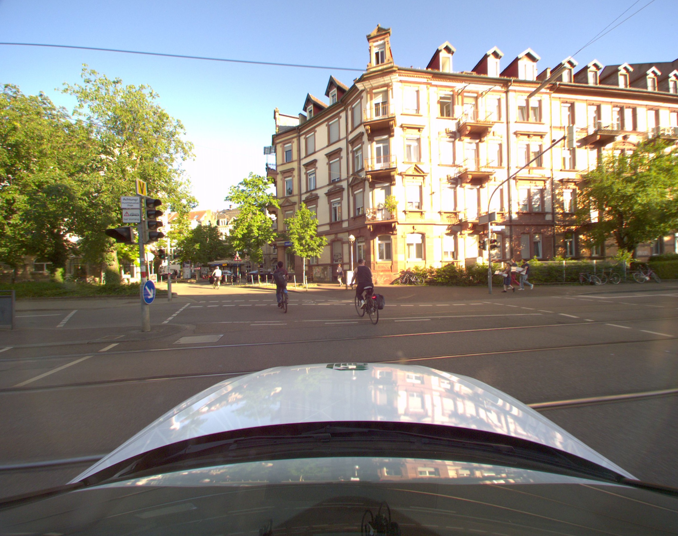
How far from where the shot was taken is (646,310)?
26.4 ft

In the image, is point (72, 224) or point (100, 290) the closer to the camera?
point (100, 290)

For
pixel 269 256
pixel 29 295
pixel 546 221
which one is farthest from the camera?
pixel 269 256

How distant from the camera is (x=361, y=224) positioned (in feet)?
66.8

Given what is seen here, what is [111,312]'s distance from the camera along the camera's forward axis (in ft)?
32.4

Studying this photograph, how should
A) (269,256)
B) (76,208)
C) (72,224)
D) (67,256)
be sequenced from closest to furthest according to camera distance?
1. (76,208)
2. (72,224)
3. (67,256)
4. (269,256)

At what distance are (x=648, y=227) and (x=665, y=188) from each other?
8.97 ft

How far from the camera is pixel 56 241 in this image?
55.2 ft

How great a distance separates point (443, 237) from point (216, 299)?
16092 mm

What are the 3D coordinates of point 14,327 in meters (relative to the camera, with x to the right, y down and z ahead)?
(-8.64, 1.57, 6.65)

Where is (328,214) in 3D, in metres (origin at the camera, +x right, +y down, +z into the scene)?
(-1.46, -4.84, 23.88)

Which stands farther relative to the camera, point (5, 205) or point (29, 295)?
point (29, 295)

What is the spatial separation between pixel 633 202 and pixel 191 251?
42.8 meters

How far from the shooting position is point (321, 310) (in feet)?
30.1

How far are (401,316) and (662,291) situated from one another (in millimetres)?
15970

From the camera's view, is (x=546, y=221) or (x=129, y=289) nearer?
(x=129, y=289)

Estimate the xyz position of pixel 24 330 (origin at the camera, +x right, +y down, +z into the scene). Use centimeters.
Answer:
(-809, 159, 642)

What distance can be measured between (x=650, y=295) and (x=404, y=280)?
12096 mm

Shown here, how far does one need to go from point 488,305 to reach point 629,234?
15294 mm

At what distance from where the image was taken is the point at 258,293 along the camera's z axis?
54.3ft

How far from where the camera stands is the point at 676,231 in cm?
1526

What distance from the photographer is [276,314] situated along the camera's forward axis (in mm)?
8564

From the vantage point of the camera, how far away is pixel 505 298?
41.3ft
